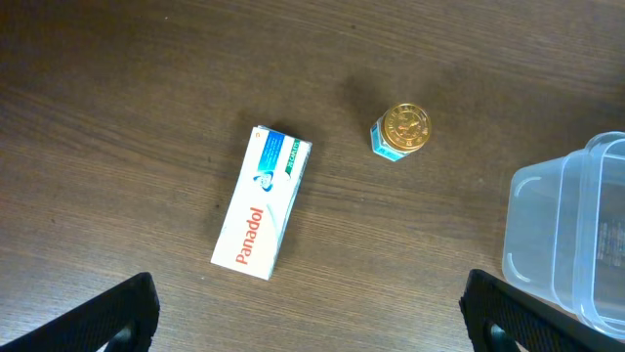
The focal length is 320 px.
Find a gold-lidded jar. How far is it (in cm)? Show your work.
Position in the image: (402, 128)
Edges: (372, 145), (428, 115)
Span in the image = √((428 − 372)² + (145 − 115)²) = 64 px
True span ≈ 5.6 cm
Distance = focal length × true span / span in the image = 320 × 5.6 / 64 = 28.0 cm
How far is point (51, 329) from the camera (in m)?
0.06
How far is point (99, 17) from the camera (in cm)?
30.9
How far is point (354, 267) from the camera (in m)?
0.29
